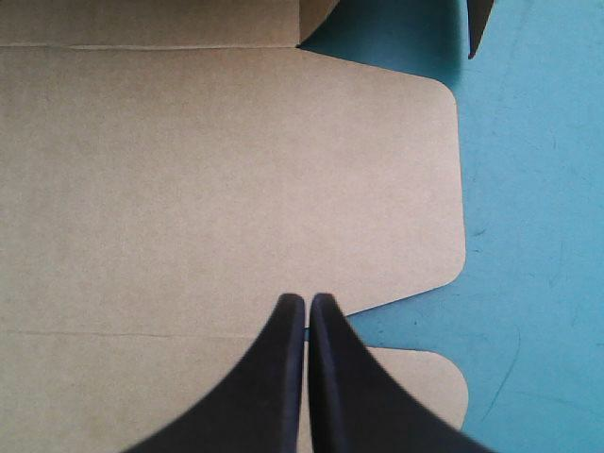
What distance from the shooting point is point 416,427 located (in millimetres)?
66

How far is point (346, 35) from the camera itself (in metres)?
0.304

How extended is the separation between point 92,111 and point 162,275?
0.114m

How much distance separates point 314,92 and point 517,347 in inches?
7.34

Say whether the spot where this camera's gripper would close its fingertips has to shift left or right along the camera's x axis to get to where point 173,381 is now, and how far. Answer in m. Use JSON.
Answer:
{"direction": "left", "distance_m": 0.069}

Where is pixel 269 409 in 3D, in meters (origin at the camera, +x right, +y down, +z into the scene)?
(-0.005, 0.031, 0.070)

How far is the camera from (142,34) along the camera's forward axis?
307mm

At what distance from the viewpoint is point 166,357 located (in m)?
0.253

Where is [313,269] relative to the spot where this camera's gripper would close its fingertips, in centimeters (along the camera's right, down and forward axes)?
(0.6, 0.5, 14.1)

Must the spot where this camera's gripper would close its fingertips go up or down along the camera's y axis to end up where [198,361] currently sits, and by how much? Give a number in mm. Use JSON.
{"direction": "down", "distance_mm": 53}

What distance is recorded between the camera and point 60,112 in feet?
0.962

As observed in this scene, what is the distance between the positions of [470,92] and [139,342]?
24.4 centimetres

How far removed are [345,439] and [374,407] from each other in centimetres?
1.1

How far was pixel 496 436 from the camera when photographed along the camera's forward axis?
0.242 metres

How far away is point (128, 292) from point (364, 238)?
0.448ft

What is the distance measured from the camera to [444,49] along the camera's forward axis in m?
0.299

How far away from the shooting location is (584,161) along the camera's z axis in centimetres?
27.8

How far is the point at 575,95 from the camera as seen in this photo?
28.9 centimetres

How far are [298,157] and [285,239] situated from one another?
0.051m

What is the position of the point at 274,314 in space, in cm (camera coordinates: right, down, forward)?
(-0.6, 2.5, 10.4)

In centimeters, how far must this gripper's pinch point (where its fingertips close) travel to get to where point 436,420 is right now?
5.7

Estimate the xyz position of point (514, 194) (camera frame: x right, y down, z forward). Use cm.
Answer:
(12.5, -0.6, 27.4)
